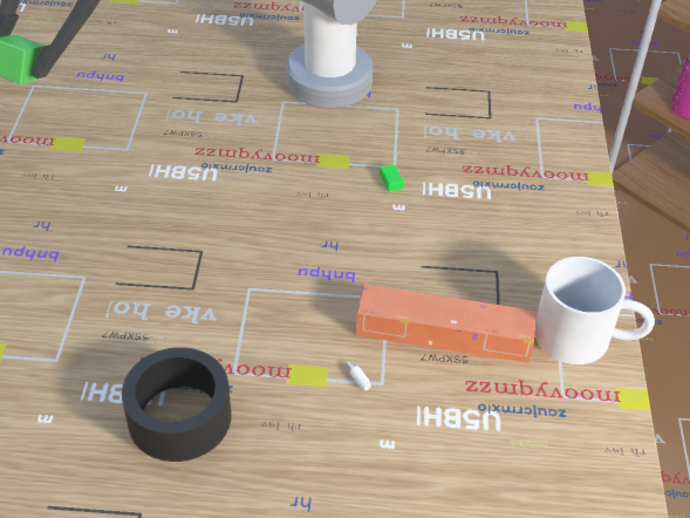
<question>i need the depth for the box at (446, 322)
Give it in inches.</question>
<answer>41.7</answer>
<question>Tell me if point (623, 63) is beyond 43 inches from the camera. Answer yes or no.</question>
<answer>Yes.</answer>
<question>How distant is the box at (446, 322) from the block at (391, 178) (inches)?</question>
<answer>10.0</answer>
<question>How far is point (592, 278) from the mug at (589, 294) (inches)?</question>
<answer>1.0</answer>
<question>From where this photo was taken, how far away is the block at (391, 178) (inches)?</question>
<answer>49.1</answer>
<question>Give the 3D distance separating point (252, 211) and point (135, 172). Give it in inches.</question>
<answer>6.4</answer>
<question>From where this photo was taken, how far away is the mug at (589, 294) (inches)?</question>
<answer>43.4</answer>
